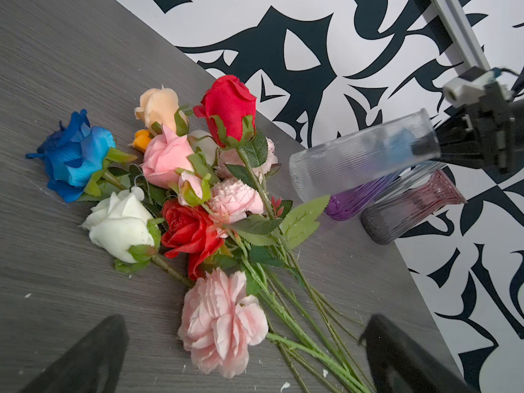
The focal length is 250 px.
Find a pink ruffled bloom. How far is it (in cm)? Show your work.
Pixel: (224, 324)
Edge pixels: (183, 343), (258, 305)
Apparent span = sqrt((258 - 183)^2 + (343 - 305)^2) = 84 px
True span ≈ 6.8 cm
Depth = focal length * true span / apparent span = 250 * 6.8 / 84 = 20.2 cm
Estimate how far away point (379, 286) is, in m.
0.55
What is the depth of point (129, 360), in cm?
19.1
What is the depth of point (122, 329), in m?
0.10
